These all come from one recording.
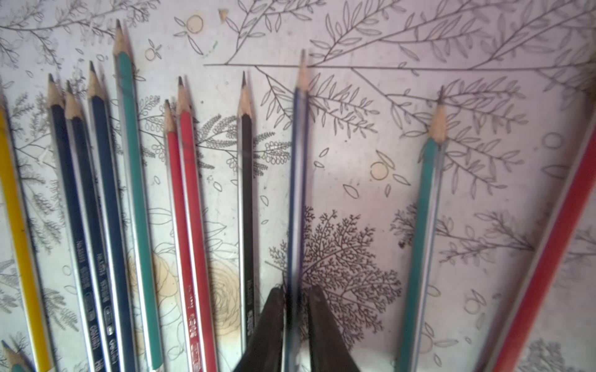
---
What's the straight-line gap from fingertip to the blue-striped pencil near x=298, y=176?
Approximately 2.1 inches
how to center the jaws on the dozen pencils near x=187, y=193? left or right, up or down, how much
Left 2.0 inches, then up 1.5 inches
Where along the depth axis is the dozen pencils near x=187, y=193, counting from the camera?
Approximately 3.9 inches
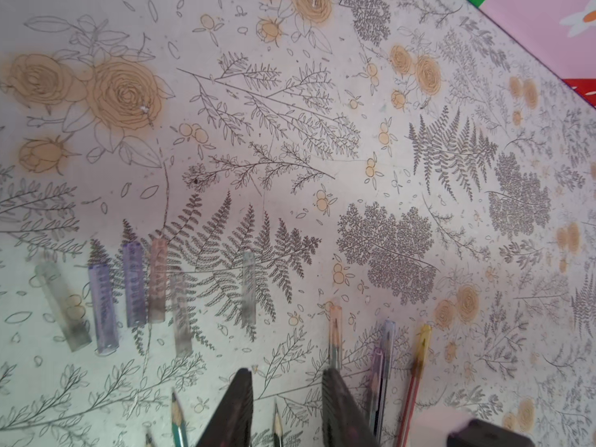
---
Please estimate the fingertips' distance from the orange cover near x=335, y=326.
Approximately 5.4 inches
